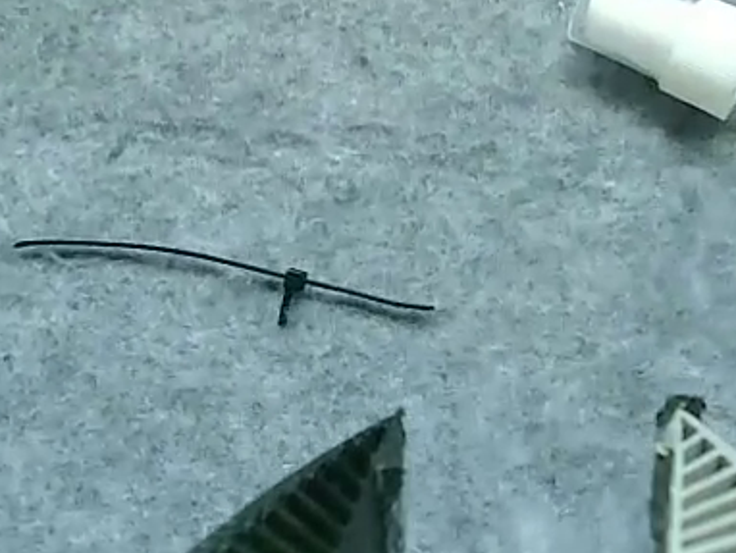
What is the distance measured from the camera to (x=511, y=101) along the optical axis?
0.692 ft

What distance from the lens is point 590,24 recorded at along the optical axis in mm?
197

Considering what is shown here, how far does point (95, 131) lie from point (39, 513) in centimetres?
9.8

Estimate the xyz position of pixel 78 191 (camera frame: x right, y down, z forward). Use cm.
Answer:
(-7.5, -2.2, 23.3)

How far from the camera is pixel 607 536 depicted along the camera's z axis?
0.18 m

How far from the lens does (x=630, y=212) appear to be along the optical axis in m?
0.20

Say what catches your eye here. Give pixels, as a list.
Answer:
- black cable tie [295,280]

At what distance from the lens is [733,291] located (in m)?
0.19

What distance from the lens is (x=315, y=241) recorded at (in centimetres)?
21.5

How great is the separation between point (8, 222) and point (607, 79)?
0.515ft

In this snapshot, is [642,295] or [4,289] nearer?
[642,295]

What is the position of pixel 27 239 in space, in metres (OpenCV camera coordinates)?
(-0.088, -0.009, 0.234)

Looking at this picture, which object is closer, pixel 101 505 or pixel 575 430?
pixel 575 430

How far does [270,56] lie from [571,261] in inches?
3.68

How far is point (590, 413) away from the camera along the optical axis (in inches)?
7.53

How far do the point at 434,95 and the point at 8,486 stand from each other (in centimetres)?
14.3

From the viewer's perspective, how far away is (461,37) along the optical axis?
0.714ft

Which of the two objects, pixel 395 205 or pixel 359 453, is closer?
pixel 359 453
